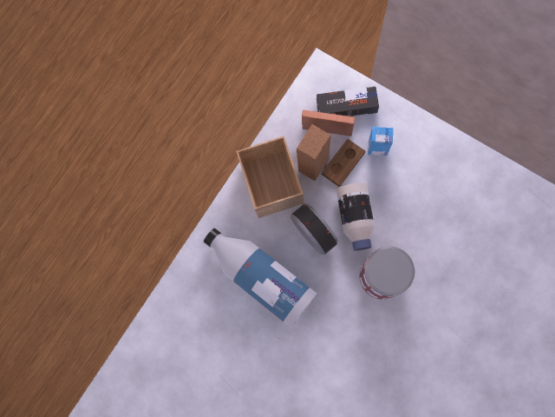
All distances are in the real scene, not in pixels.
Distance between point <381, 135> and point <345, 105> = 100 mm
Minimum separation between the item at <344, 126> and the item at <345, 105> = 8 mm
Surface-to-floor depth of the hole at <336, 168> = 6 mm
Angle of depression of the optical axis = 78°
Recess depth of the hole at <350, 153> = 7 mm
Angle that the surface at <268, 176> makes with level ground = 0°
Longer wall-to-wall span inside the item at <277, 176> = 96 mm
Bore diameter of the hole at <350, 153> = 19 mm
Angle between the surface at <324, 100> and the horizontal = 0°
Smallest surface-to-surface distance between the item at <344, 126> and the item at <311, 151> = 34 mm
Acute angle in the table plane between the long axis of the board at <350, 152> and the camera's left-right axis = 53°
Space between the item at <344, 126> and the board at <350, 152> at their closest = 8 mm
